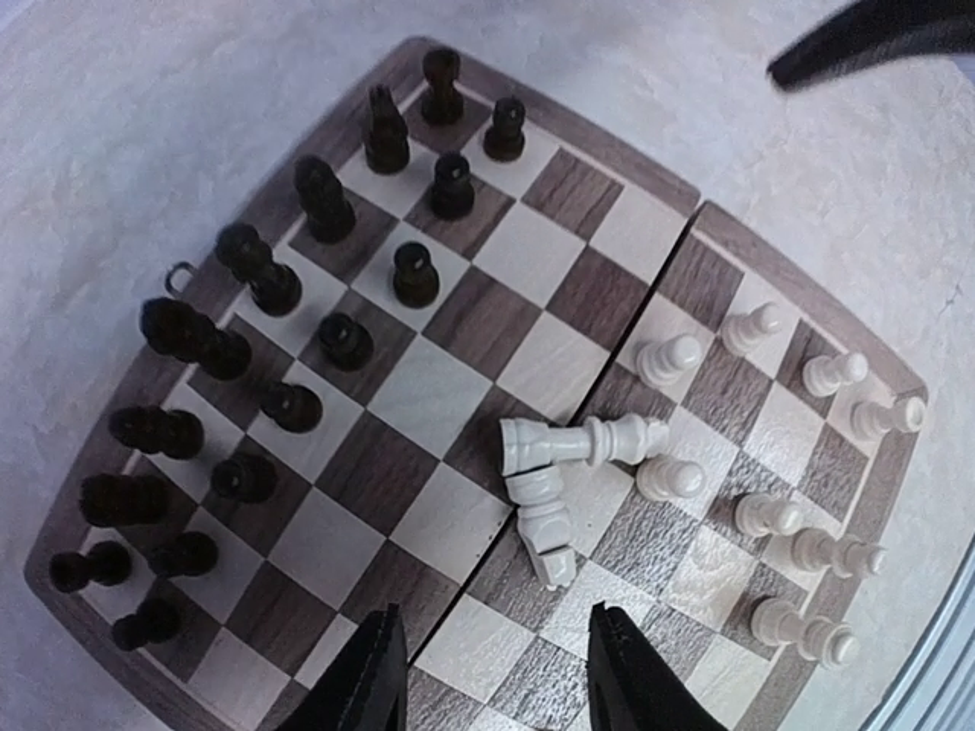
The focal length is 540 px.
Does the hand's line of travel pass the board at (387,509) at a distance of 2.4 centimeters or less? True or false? False.
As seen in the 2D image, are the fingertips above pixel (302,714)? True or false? True.
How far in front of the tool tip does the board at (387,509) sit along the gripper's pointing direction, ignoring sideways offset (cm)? Approx. 6.7 centimeters.
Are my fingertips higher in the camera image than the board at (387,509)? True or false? False.
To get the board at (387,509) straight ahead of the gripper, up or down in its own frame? Down.
